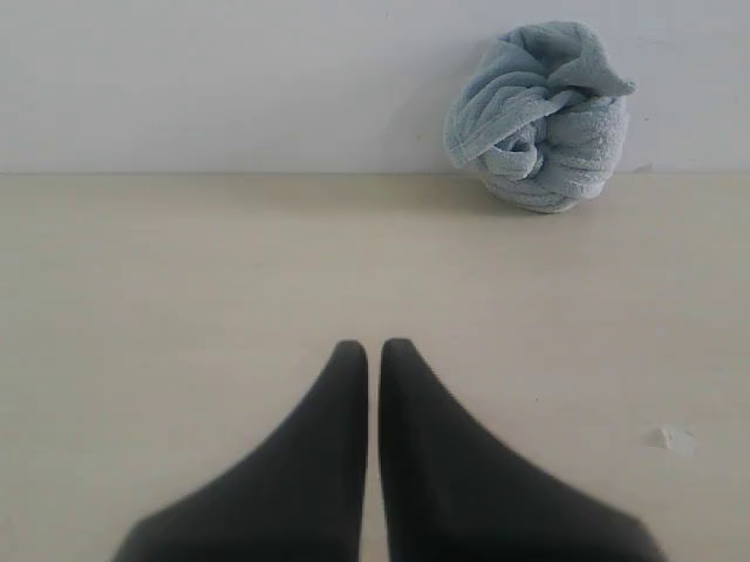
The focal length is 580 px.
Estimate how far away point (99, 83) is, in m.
0.624
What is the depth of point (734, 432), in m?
0.361
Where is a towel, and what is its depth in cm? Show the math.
Pixel: (537, 122)
Edge pixels: (497, 194), (597, 38)
Apparent span = sqrt((597 - 497)**2 + (194 - 38)**2) = 185 px
Actual span ~ 17.5 cm
Depth = focal length * actual span / apparent span = 580 * 17.5 / 185 = 54.9 cm
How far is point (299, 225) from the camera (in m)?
0.590
